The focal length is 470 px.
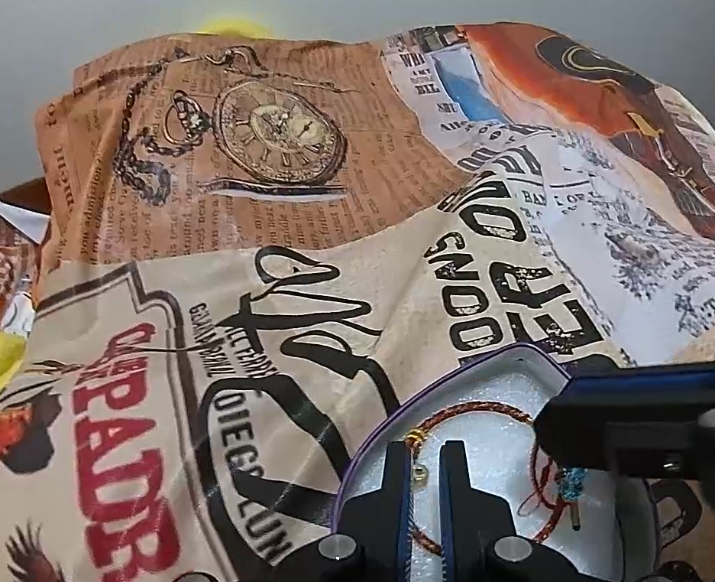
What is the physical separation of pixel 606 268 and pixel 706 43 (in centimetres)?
180.4

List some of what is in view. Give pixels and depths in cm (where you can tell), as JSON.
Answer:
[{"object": "purple-rimmed jewelry tin", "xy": [467, 374], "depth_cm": 15.6}, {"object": "blue bead", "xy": [574, 485], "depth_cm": 13.1}, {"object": "printed collage cloth", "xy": [276, 274]}, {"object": "red braided cord bracelet", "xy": [475, 416]}]

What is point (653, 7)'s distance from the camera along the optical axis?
44.91 inches

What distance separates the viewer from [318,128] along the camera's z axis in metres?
0.436

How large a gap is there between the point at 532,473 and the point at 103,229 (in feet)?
1.105

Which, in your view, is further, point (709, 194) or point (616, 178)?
point (709, 194)

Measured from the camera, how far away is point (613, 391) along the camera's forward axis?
92mm

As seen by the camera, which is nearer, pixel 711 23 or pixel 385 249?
pixel 385 249

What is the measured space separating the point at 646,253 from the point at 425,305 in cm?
13.1

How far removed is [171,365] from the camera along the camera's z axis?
20.1cm

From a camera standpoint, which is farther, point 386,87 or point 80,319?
point 386,87

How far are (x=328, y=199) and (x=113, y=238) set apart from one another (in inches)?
7.13

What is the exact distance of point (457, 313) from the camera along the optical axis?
207 millimetres

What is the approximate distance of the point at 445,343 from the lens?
19.5cm

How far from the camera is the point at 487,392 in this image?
157mm

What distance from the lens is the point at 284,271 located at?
33.2 centimetres

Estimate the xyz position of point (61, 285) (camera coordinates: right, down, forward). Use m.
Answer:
(-0.223, -0.010, 0.300)

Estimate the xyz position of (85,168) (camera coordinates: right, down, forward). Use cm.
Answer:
(-23.6, -10.8, 34.5)
